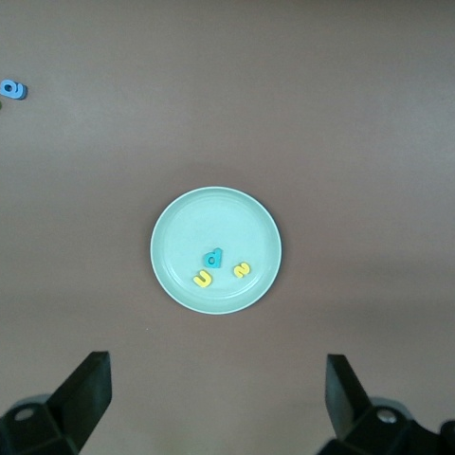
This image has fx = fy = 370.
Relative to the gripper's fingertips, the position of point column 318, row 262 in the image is higher.
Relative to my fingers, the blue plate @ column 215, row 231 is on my left.
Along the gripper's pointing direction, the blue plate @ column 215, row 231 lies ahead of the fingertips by 0.410 meters.
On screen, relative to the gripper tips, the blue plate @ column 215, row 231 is higher.
